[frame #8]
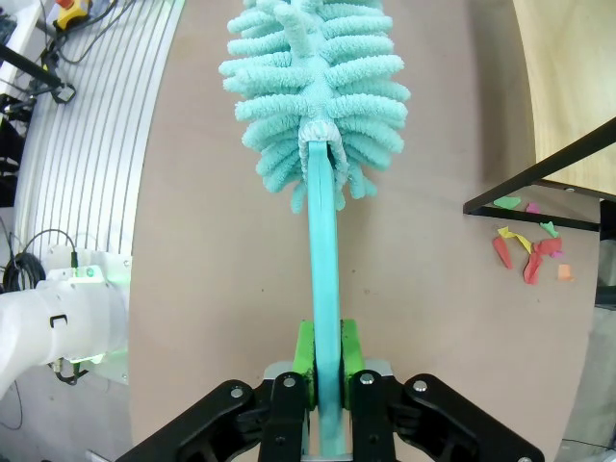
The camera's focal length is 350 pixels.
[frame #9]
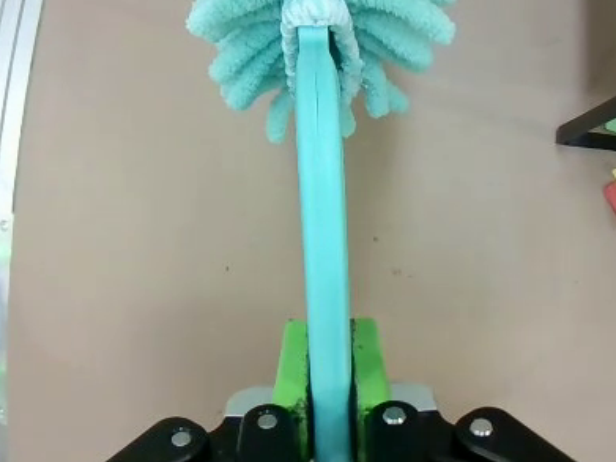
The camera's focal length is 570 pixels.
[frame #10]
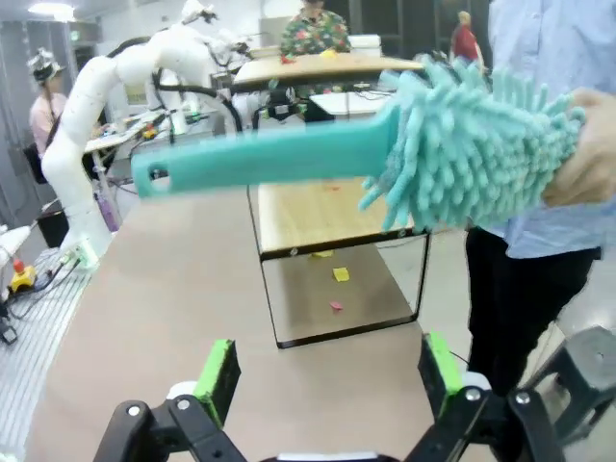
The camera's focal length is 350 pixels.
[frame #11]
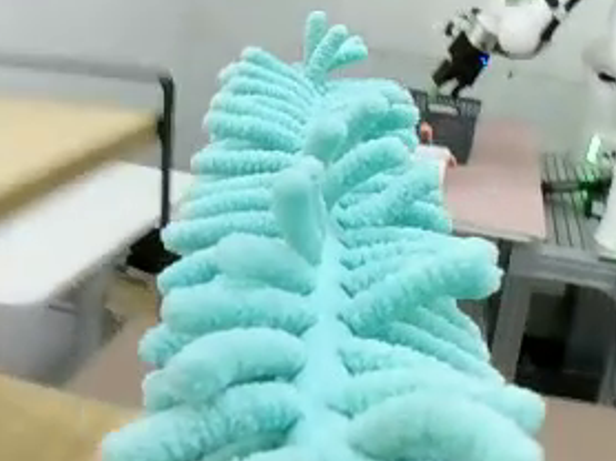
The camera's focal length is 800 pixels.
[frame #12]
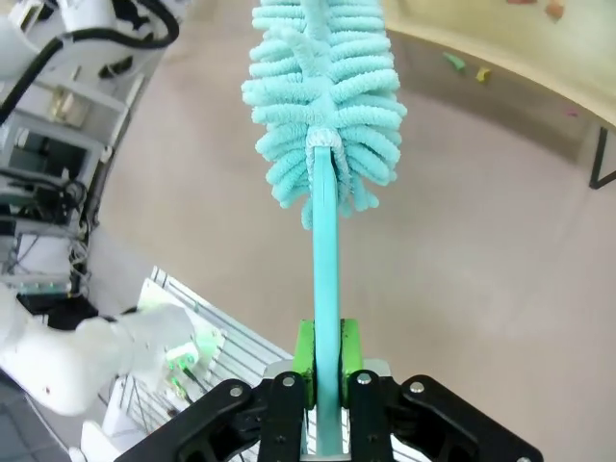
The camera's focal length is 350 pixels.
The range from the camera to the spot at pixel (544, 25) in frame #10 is 365 millimetres.
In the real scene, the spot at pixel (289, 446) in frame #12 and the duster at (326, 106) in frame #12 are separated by 121 millimetres, point to point.
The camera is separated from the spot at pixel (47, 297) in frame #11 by 941 millimetres.
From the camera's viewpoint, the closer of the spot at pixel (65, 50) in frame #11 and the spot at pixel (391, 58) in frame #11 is the spot at pixel (65, 50) in frame #11.
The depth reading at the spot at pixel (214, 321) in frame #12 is 645 millimetres.
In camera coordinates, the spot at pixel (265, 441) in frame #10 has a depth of 346 millimetres.
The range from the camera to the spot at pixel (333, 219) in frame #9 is 119 millimetres.
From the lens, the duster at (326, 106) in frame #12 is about 135 millimetres away.
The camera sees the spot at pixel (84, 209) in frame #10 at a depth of 905 millimetres.
